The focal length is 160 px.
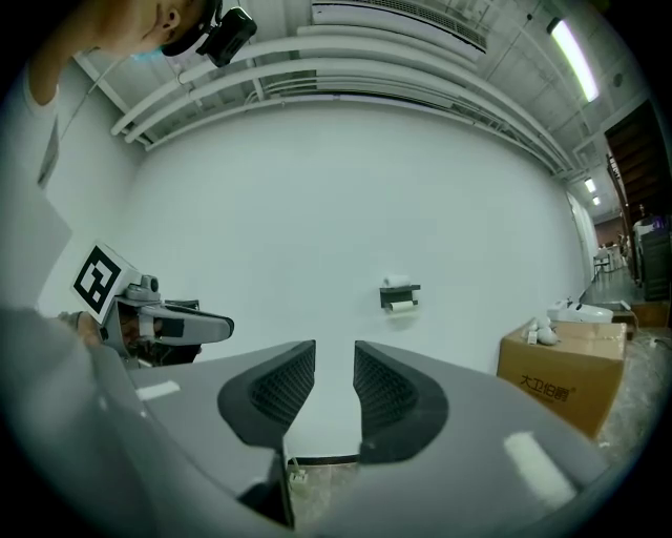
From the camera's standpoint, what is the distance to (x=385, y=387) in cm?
7.0

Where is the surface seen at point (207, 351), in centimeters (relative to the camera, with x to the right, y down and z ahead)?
(-68.2, 45.8, 64.8)

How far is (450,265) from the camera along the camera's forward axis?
0.776 metres

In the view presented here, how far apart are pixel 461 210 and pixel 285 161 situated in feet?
3.733

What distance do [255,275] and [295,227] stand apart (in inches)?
12.07

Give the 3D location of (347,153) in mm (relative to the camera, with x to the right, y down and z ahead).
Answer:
(69, -674, 841)

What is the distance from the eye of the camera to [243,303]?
0.697 m

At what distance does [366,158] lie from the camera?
84.4cm

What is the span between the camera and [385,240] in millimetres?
776

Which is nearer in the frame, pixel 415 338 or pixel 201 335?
pixel 201 335

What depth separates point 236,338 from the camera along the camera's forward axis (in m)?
0.670

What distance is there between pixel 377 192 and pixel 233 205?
802 mm

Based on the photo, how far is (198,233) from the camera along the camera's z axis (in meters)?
0.735

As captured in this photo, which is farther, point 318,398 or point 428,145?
point 428,145

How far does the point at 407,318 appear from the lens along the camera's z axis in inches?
28.54

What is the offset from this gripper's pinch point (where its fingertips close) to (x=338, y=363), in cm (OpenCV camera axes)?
(2.2, 40.7, 57.3)

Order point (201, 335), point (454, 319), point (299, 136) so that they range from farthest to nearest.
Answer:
1. point (299, 136)
2. point (454, 319)
3. point (201, 335)

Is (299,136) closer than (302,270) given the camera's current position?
No

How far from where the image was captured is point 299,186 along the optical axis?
795 millimetres

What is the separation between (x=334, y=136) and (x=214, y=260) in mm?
1034

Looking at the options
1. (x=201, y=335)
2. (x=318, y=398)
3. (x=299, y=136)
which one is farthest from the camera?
(x=299, y=136)

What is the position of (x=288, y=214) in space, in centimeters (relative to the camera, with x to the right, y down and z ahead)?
(-24.1, -25.8, 76.9)

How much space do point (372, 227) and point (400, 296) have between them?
37.3cm

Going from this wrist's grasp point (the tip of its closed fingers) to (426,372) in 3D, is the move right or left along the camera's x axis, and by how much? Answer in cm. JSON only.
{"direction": "right", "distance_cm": 5.0}

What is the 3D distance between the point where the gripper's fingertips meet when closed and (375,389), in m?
0.046

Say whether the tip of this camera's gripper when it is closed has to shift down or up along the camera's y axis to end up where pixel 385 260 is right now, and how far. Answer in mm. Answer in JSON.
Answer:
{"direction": "up", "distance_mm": 80}

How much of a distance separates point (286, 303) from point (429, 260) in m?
0.764
